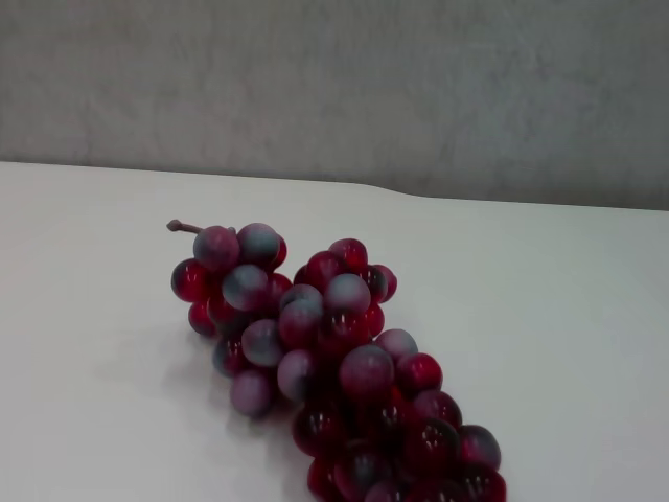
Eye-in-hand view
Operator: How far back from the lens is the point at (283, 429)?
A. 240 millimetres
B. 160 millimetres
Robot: A
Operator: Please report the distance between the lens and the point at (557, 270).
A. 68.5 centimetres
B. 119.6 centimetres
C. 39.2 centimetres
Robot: C
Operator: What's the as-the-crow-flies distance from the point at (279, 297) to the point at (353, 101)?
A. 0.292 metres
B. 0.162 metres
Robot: A
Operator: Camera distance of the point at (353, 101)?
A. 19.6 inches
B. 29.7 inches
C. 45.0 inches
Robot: A
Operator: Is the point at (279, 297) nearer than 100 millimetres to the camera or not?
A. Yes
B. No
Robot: B
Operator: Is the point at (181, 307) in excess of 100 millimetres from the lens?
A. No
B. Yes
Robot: B
